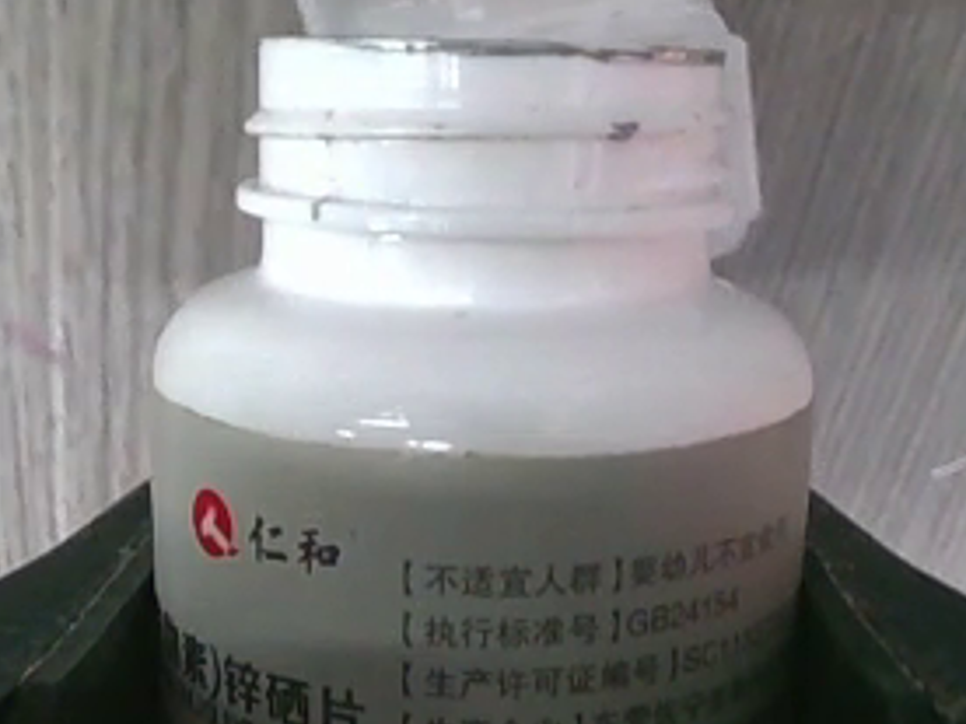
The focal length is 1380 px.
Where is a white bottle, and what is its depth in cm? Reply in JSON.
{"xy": [484, 442], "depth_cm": 9.0}
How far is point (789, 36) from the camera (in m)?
0.15
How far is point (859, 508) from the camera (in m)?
0.20
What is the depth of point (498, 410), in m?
0.09
